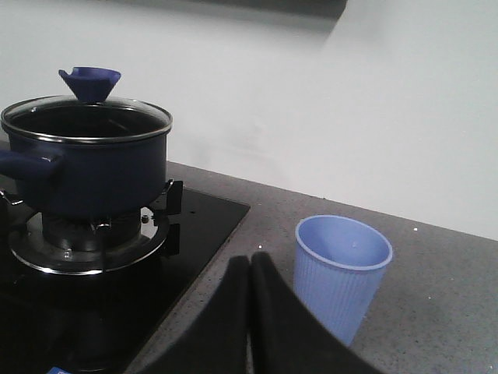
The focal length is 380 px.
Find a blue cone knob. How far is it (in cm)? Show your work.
Pixel: (92, 83)
Edge pixels: (89, 67), (89, 102)
Apparent span = 102 - 67 = 35 px
Physical span ≈ 4.0 cm
Distance = focal length · physical span / apparent span = 380 · 4.0 / 35 = 43.4 cm
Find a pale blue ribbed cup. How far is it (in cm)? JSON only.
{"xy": [343, 255], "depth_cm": 36.8}
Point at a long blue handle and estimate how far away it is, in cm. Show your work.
Pixel: (21, 167)
Edge pixels: (27, 180), (30, 155)
Apparent span = √((30 - 27)² + (180 - 155)²) = 25 px
Physical span ≈ 2.1 cm
Distance = focal length · physical span / apparent span = 380 · 2.1 / 25 = 31.9 cm
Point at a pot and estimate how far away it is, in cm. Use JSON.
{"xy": [85, 159], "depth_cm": 34.1}
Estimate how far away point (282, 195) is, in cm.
63.3
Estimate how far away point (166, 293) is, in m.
0.389
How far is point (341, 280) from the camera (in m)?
0.292
